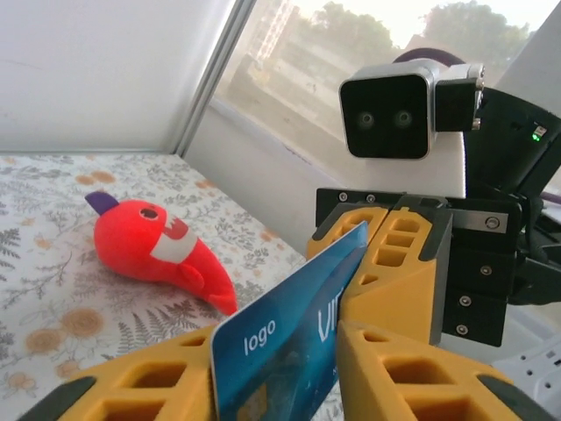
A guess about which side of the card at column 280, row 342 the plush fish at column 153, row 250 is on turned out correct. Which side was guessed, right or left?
Left.
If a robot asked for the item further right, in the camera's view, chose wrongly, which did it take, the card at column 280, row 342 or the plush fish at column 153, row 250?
The plush fish.
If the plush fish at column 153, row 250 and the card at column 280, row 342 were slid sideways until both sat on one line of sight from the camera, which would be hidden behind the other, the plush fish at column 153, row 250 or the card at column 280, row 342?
The plush fish.
